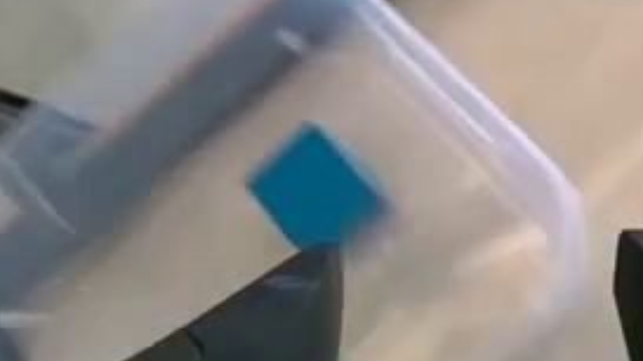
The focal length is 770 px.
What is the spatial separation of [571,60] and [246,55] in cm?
11.3

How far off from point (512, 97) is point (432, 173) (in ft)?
0.124

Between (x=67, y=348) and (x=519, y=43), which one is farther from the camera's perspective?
(x=67, y=348)

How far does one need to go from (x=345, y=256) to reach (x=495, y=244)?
0.052m

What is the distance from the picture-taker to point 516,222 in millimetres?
248

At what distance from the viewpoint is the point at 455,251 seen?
0.251 m

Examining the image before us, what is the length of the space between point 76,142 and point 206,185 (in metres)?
0.055

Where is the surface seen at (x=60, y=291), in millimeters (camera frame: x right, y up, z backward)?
(-97, -41, -296)

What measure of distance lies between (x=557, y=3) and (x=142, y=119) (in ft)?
0.484

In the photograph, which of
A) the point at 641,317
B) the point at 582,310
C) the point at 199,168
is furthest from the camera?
the point at 199,168

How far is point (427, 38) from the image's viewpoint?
0.883 ft

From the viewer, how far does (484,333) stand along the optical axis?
245mm

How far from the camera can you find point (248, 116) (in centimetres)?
28.7

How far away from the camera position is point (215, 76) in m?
0.273

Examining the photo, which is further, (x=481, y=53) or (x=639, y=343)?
(x=481, y=53)

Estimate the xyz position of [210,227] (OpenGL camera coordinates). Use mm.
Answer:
(-40, -17, -285)

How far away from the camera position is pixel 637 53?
24.4cm

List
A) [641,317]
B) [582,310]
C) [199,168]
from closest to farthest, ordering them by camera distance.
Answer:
[641,317], [582,310], [199,168]

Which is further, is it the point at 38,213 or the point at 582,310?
the point at 38,213

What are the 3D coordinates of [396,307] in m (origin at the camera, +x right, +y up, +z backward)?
(0.026, -0.042, -0.255)

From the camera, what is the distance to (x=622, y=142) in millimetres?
241

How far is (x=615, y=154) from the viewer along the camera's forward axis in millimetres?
241

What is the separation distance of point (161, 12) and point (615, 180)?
0.151 meters
